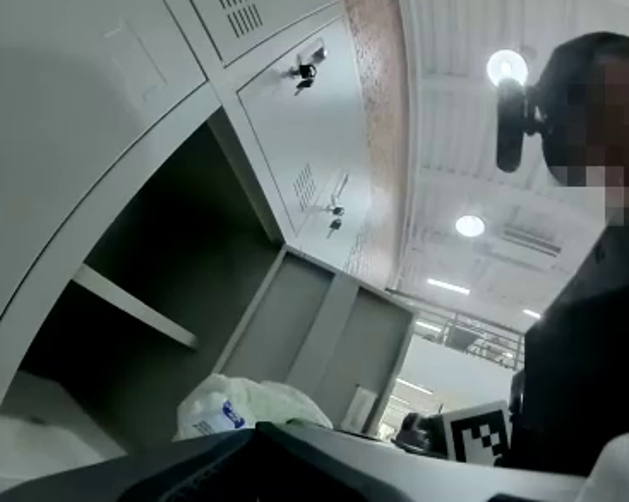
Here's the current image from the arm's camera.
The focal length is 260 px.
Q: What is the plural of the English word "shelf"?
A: The plural of "shelf" is "shelves".
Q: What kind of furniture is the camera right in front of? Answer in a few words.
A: A bank of metal lockers
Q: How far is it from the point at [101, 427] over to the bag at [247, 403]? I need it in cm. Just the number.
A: 31.4
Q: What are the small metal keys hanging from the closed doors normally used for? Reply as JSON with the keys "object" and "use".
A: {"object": "key", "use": "locking and unlocking a door"}
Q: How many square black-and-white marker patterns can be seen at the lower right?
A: There is one black-and-white marker pattern.
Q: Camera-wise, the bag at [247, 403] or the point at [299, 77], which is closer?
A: bag at [247, 403]
